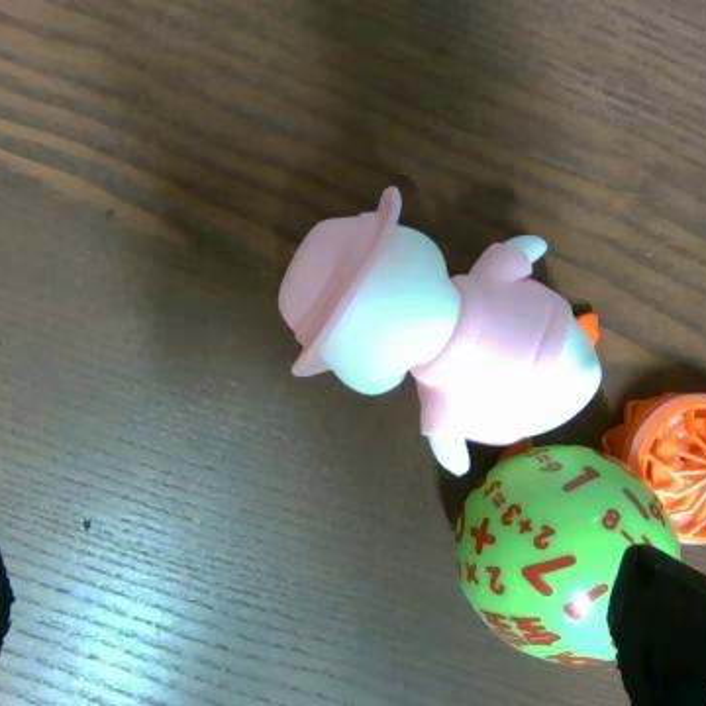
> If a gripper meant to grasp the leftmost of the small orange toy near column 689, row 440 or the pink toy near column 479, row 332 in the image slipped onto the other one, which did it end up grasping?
The small orange toy.
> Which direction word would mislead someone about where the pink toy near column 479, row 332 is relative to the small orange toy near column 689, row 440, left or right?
Right.
